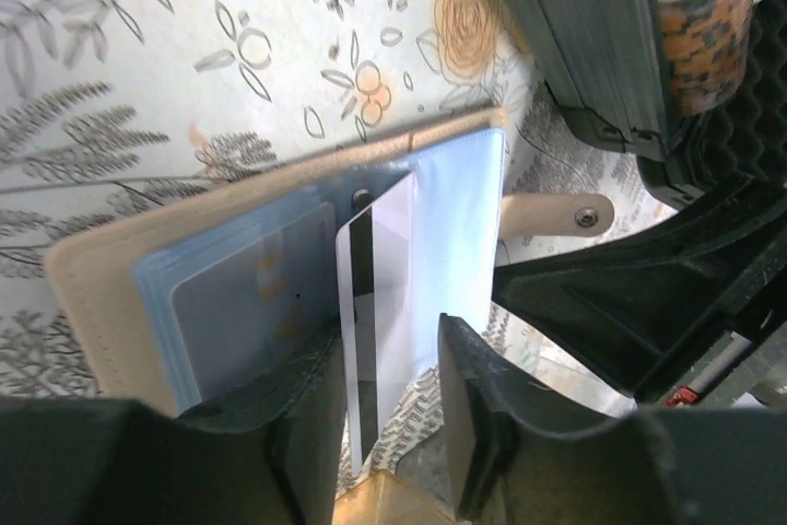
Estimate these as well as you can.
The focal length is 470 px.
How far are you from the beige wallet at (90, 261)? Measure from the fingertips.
~0.085 meters
